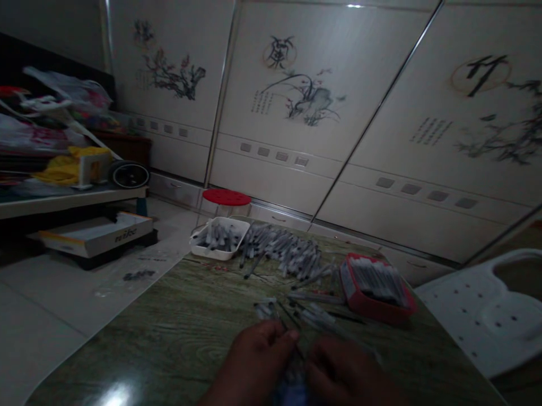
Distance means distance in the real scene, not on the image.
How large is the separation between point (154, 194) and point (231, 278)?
1.930m

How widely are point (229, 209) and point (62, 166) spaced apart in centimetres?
96.5

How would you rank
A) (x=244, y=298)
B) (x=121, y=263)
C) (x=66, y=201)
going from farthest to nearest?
(x=121, y=263) > (x=66, y=201) > (x=244, y=298)

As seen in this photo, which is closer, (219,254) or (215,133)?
(219,254)

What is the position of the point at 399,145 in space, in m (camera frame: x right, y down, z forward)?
(0.716, -0.423, 1.010)

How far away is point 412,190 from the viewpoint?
1076mm

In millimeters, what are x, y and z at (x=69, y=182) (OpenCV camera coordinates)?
(-986, -133, 910)

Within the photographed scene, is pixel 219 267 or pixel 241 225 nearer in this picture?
pixel 219 267

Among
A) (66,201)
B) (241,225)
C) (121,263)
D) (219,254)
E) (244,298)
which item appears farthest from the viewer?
(121,263)

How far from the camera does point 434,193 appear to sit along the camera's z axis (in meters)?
1.061

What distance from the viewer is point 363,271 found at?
0.444m

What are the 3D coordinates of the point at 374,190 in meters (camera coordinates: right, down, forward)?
(0.656, -0.108, 1.130)

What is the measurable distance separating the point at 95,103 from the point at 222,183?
1036 millimetres

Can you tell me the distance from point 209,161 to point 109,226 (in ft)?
2.999

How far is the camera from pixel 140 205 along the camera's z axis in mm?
1234

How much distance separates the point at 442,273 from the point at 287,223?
121.4 cm

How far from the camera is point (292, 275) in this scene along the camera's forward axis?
1.554 feet

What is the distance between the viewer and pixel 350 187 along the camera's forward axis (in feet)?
3.900

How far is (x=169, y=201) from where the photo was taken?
1.888 meters

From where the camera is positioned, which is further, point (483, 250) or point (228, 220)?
point (483, 250)

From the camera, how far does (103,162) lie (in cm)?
99.6

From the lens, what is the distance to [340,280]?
492 millimetres

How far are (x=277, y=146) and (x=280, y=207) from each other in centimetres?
59.2
